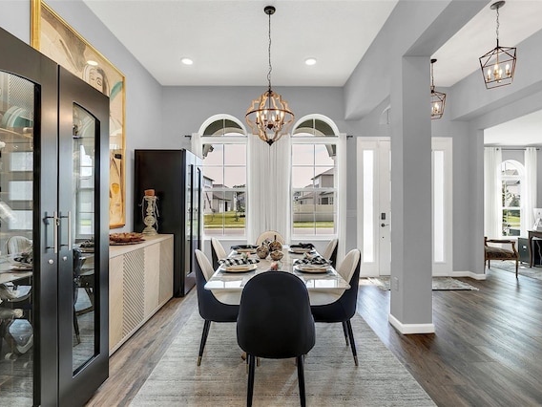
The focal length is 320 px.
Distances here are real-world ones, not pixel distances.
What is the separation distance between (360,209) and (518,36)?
294cm

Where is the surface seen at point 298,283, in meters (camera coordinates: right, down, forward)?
(0.15, 0.44, 1.74)

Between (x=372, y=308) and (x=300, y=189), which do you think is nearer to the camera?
(x=372, y=308)

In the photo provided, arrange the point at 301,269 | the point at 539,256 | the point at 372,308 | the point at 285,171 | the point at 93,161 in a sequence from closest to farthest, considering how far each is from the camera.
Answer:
the point at 93,161
the point at 301,269
the point at 372,308
the point at 285,171
the point at 539,256

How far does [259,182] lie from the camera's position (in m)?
5.20

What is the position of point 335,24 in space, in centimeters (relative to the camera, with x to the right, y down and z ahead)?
(70, -196, 345)

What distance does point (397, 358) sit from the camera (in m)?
2.50

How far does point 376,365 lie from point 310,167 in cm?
357

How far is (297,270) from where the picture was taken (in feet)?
8.10

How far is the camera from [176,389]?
2080 millimetres

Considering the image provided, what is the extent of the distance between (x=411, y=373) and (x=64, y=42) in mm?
3907

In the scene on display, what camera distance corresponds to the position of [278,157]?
5200 millimetres

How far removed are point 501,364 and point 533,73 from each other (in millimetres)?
3274

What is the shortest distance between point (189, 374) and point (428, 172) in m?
2.68

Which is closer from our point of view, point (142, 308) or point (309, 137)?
point (142, 308)

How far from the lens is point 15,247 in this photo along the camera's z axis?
1.47 meters

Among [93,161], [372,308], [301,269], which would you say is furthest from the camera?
[372,308]

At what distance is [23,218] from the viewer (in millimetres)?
1498

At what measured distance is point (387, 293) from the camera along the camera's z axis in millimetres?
4356

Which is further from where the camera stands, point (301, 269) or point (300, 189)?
point (300, 189)

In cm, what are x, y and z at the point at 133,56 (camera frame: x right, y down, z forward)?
(-182, -194, 417)

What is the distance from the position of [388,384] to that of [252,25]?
11.8ft

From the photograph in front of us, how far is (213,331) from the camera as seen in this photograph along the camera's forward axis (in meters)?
3.06
